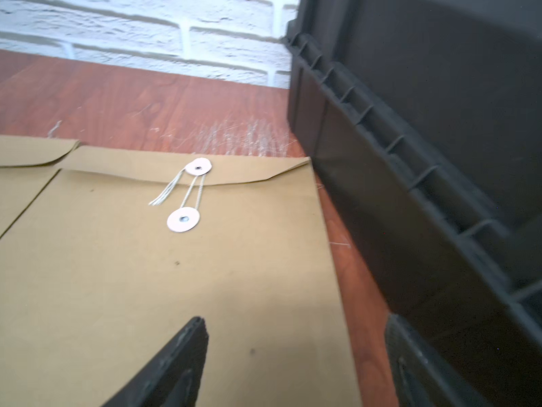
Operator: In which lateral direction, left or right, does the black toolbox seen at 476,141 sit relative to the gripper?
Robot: right
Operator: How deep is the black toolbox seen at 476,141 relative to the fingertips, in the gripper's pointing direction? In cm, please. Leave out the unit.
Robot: 3.8
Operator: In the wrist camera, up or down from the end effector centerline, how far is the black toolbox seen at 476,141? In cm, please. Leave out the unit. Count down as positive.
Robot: -6.4
